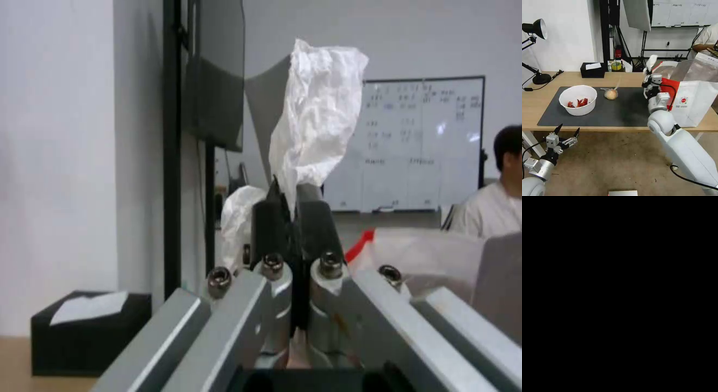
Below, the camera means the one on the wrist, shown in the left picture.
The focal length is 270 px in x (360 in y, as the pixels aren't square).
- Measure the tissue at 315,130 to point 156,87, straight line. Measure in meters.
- Approx. 0.83 metres
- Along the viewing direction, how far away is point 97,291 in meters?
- Approx. 0.66 metres
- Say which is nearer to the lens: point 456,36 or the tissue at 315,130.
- The tissue at 315,130
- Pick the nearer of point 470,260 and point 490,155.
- Point 470,260
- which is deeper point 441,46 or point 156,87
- Point 441,46
